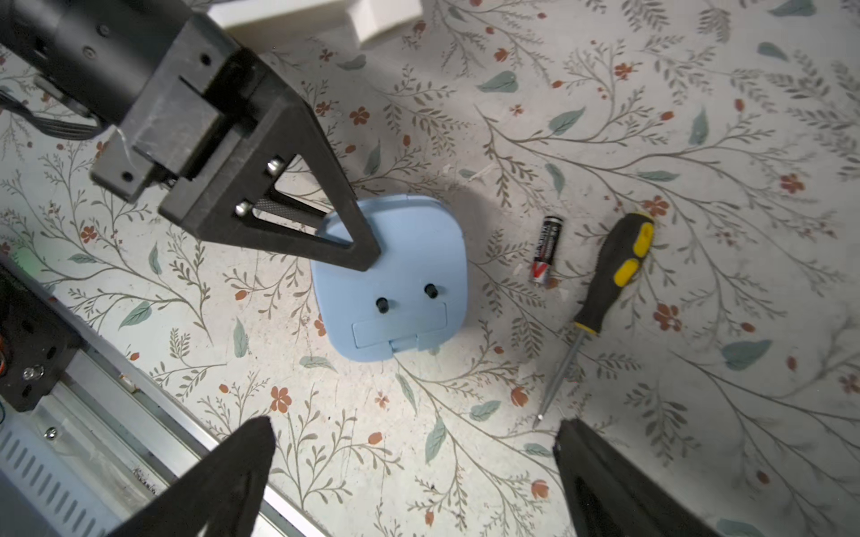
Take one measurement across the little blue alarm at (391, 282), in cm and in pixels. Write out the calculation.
Physical size ≈ 8.8 cm
Opposite edges: (379, 197), (401, 351)
Apparent size = √((401 - 379)² + (351 - 197)²) = 156 px
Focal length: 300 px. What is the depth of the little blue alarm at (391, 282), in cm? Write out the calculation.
Depth = focal length · physical size / apparent size = 300 · 8.8 / 156 = 16.9 cm
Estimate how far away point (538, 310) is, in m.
0.223
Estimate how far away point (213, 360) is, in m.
0.246
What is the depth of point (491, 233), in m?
0.235
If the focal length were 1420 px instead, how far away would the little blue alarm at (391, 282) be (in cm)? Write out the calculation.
Depth = focal length · physical size / apparent size = 1420 · 8.8 / 156 = 80.1 cm
